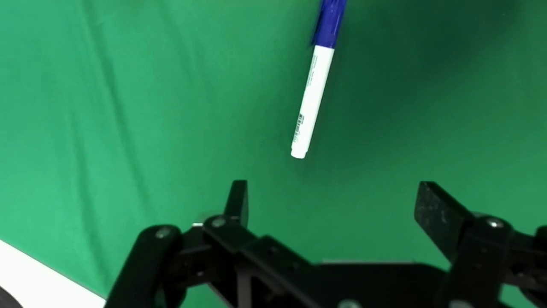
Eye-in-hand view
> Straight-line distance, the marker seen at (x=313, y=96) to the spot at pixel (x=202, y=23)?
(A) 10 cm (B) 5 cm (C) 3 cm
(A) 10 cm
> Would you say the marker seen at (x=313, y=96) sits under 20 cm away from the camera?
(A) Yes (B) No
(B) No
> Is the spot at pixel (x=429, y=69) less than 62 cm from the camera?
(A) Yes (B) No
(A) Yes
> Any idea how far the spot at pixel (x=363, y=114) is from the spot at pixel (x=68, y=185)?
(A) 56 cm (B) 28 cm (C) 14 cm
(B) 28 cm
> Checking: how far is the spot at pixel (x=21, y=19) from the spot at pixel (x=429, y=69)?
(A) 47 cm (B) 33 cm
(B) 33 cm
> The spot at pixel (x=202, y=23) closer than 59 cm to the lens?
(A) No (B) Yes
(B) Yes
